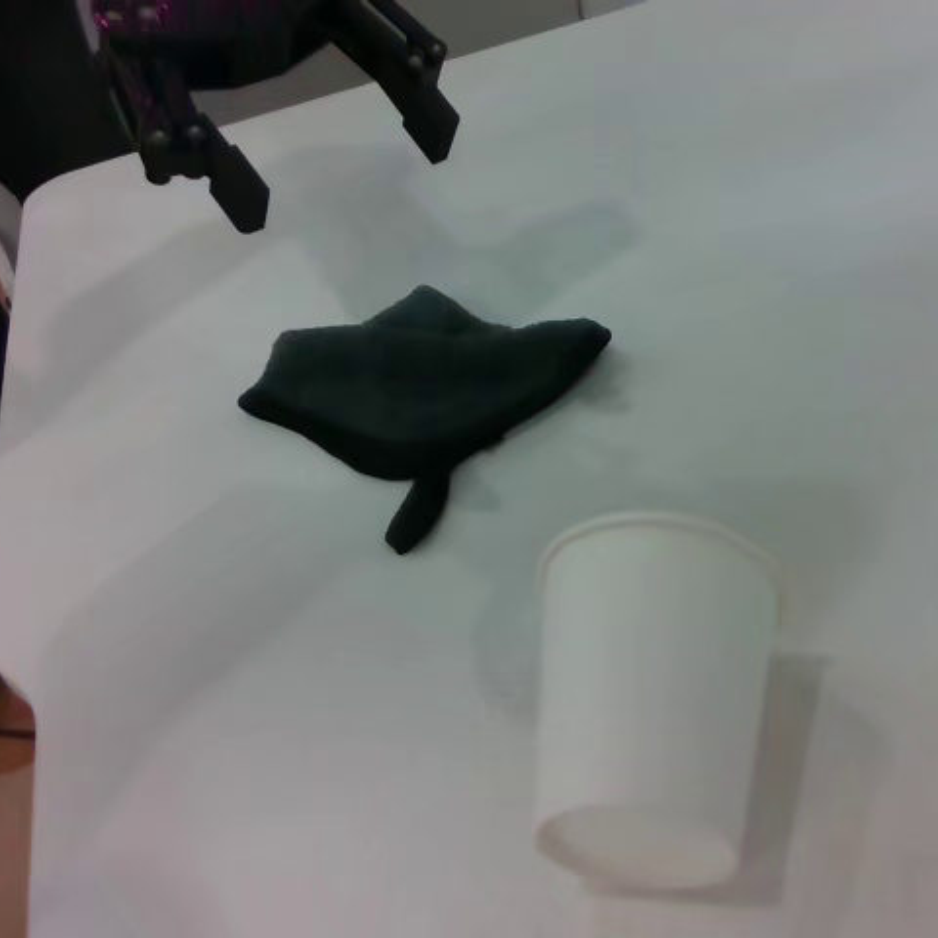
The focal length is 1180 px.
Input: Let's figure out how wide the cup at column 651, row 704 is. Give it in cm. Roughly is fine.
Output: A grasp on the cup at column 651, row 704 requires a jaw opening of about 6 cm.
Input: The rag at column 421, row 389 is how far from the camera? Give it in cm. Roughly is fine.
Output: In camera coordinates, the rag at column 421, row 389 has a depth of 49 cm.
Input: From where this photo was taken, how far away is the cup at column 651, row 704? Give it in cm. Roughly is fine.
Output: The z-distance from the camera to the cup at column 651, row 704 is 30 cm.
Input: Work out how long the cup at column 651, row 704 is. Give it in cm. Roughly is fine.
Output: At full length, the cup at column 651, row 704 measures close to 10 cm.
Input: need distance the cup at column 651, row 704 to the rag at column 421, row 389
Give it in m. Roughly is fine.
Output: The real-world distance between the cup at column 651, row 704 and the rag at column 421, row 389 is approximately 0.23 m.
